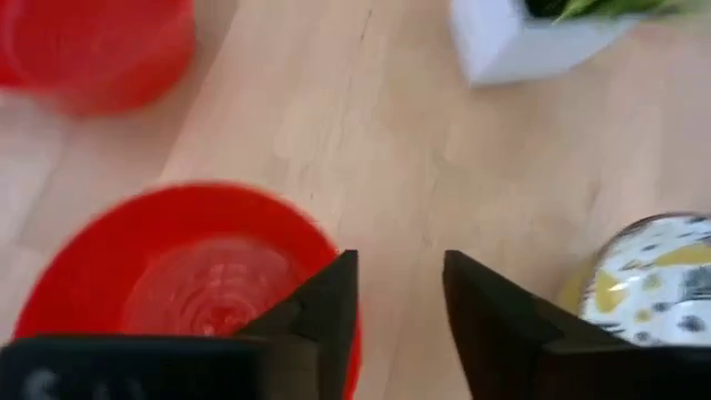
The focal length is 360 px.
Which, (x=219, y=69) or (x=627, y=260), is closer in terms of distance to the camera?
(x=627, y=260)

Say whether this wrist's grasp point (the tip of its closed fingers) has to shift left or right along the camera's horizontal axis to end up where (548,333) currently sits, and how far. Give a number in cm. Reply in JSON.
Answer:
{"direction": "right", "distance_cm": 2.1}

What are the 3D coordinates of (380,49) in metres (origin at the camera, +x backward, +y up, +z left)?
(-0.232, 0.100, -0.014)

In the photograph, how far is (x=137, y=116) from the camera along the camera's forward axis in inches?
7.62

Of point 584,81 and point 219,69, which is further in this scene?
point 584,81

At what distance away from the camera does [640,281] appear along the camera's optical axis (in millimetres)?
182

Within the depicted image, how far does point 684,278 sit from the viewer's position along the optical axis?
17.2cm

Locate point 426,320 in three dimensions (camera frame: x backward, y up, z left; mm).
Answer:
(-193, -63, -36)

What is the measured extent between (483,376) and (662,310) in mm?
176

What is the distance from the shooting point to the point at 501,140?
0.222 meters

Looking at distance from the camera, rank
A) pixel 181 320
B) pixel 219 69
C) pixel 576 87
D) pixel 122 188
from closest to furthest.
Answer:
pixel 181 320
pixel 122 188
pixel 219 69
pixel 576 87

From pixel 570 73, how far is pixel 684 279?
14.6cm

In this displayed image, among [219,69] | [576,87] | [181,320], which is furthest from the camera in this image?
[576,87]

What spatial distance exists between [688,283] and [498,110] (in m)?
0.134

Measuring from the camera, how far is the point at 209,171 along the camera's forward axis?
0.648ft

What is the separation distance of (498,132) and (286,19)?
0.151 metres

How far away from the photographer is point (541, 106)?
23.8cm

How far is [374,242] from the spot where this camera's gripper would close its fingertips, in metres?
0.088

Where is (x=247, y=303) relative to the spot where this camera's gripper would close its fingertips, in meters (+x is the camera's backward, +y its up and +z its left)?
(-0.058, -0.028, 0.062)

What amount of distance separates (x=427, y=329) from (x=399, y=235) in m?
0.053

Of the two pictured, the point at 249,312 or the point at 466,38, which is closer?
the point at 249,312

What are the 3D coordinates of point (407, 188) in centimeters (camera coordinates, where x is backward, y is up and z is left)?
(-20.9, 0.9, -2.8)

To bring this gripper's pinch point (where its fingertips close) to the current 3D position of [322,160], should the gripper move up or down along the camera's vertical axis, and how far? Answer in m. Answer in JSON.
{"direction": "up", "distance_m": 0.044}

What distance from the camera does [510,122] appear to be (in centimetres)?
22.6

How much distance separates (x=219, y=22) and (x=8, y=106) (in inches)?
4.69

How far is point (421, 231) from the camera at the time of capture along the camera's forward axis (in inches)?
8.02

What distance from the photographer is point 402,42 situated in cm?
23.7
